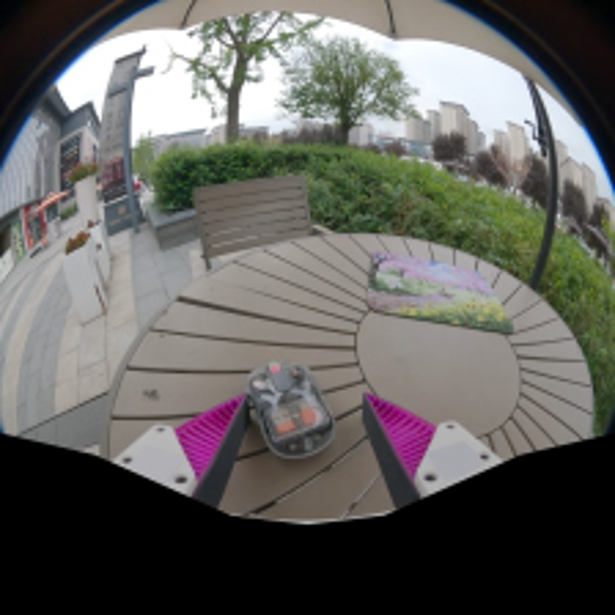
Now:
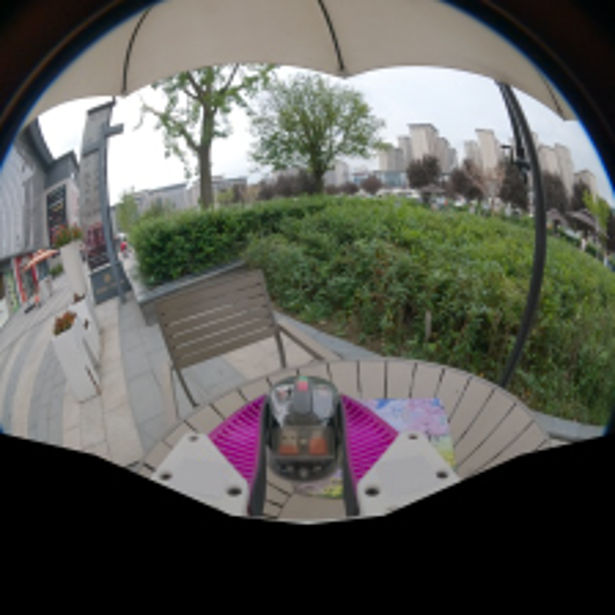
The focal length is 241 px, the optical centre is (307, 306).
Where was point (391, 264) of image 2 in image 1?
[415, 208]
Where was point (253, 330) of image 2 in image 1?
[289, 228]
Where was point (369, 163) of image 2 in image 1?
[396, 128]
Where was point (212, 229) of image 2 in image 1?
[237, 162]
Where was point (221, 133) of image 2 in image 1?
[253, 77]
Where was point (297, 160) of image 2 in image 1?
[326, 112]
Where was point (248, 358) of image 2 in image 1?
hidden
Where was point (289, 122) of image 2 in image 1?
[322, 75]
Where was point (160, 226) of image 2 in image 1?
[185, 155]
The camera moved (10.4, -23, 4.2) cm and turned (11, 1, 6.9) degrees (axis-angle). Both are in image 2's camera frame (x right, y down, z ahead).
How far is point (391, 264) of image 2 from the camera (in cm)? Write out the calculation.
Match in image 1: (415, 208)
Lens distortion: too large to triangulate
Estimated depth ≈ 183.9 cm
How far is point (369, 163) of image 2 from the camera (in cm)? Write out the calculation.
Match in image 1: (396, 128)
Lens distortion: too large to triangulate
Estimated depth ≈ 519.6 cm
